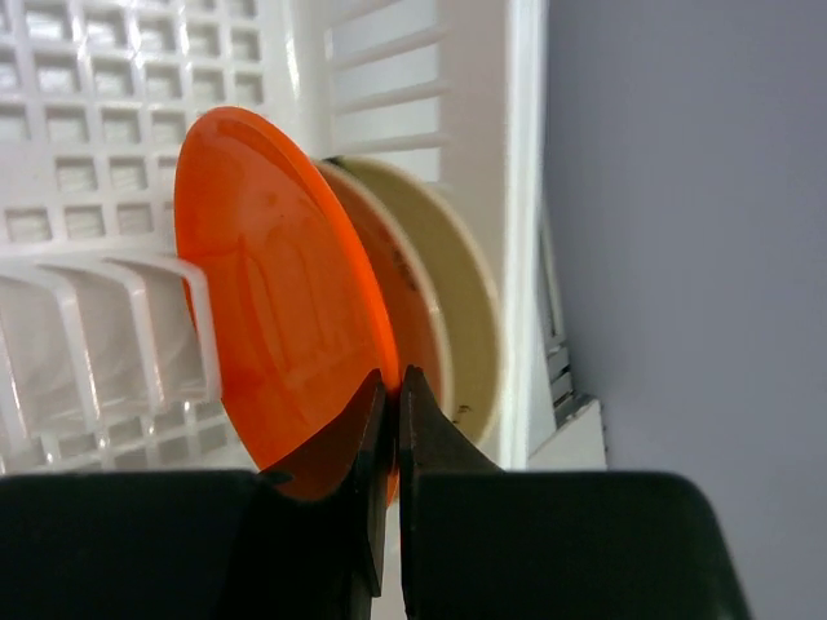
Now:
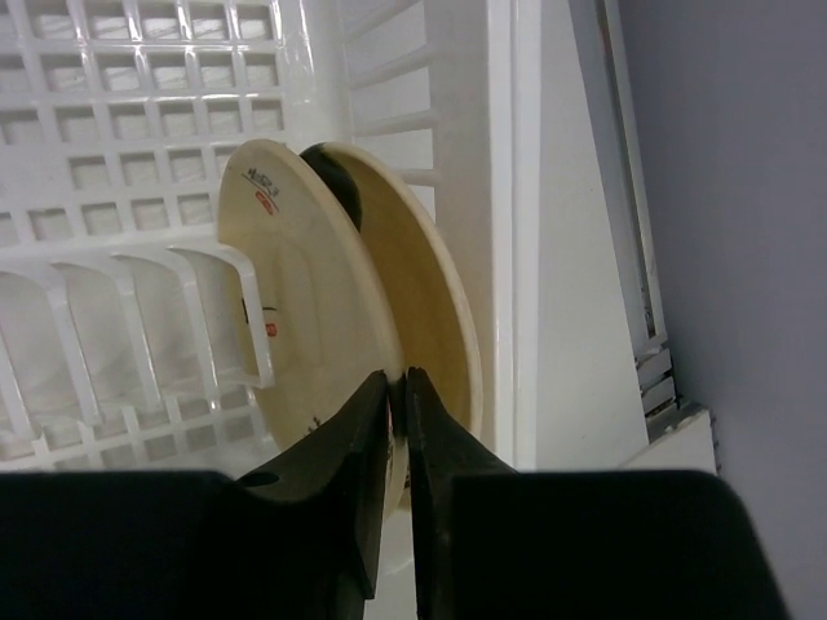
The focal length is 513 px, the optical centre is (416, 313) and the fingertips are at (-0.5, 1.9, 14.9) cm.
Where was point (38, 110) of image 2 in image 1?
[27, 107]
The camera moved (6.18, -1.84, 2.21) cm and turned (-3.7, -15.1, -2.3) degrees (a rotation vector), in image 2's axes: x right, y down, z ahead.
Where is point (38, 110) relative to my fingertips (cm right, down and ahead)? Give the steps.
Same point in image 1: (27, 107)
Lens distortion: small
With the camera's turn undone = (27, 107) rotated by (3.7, 15.1, 2.3) degrees = (209, 89)
Parallax in x = 209 - 38 = 171 px
Pixels from centre = 209 - 416 = -207 px
Depth = (focal length · move right - pixels from centre · move ahead) / parallax = (513 · 6.18 - (-207) · 2.21) / 171 = (3170.34 - (-457.47)) / 171 = 3627.81 / 171 = 21.2 cm
Right of the camera ≈ -15.9 cm
Down from the camera ≈ -8.5 cm
From the fingertips = (right, down, depth) - fingertips = (-15.9, -8.5, 21.2) - (-0.5, 1.9, 14.9) = (-15.4, -10.4, 6.3) cm
Between the fingers? no
